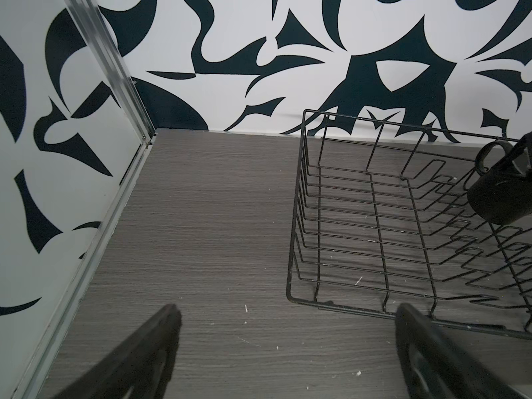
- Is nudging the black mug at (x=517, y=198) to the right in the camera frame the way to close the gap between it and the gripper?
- No.
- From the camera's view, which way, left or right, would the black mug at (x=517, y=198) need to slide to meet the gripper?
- Left.
